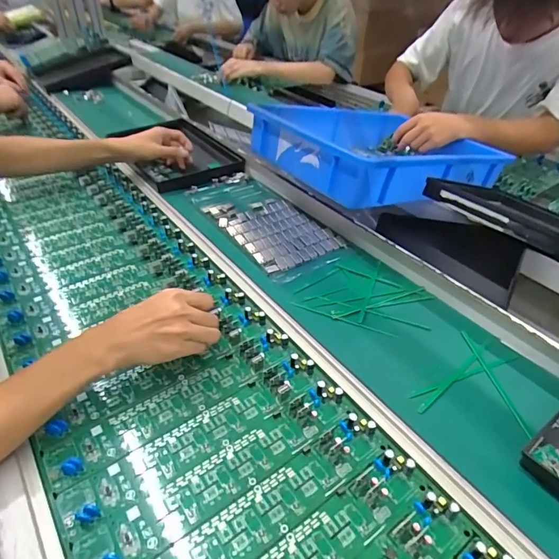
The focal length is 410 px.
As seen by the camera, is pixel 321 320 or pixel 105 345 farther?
pixel 321 320

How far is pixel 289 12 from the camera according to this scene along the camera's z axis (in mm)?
1465

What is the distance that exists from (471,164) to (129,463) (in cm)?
67.2

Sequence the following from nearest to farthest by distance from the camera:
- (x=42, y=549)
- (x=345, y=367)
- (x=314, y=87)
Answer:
(x=42, y=549), (x=345, y=367), (x=314, y=87)

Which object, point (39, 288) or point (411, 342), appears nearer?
point (411, 342)

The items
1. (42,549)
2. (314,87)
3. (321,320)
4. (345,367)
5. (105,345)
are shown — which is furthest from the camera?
(314,87)

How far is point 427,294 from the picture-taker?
0.581 meters

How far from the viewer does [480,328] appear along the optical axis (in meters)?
0.527

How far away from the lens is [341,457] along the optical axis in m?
0.400

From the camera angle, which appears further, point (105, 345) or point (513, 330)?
point (513, 330)

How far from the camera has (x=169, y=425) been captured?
423 mm

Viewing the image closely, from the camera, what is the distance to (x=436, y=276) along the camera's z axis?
21.87 inches

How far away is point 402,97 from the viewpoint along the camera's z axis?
1019mm

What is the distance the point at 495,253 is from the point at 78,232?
0.661m

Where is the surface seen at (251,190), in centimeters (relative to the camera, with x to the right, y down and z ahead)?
(-5.6, -17.5, 81.3)

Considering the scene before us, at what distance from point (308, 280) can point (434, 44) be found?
82.4 cm

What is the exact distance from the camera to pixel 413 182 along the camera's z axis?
61.4cm

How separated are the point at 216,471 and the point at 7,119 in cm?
121.8

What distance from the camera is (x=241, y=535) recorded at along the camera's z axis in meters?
0.345

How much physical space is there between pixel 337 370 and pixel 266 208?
36.9 centimetres

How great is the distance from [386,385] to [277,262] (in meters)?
0.249

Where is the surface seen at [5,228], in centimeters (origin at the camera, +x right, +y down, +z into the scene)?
(-46.8, -8.6, 70.2)

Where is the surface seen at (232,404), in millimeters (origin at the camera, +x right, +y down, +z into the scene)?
(-51, 135, 445)
